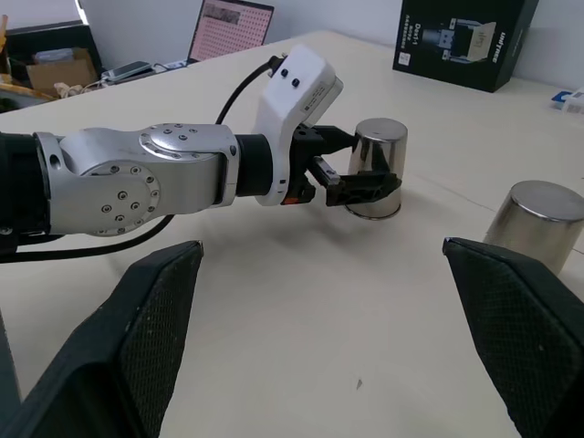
**Can you tell how far point (499, 316) is from the camera?**
7.6 cm

**Which is the closer of the two, point (517, 17) or point (557, 200)?**
Point (557, 200)

**what depth is point (104, 130) at**
21.9 cm

**Estimate the true distance between point (142, 401) and point (371, 173).**
24.8 cm

**Which is further off, point (25, 119) or point (142, 401)?**
Point (25, 119)

**From the camera, how far is point (371, 173)?**
28.3 cm

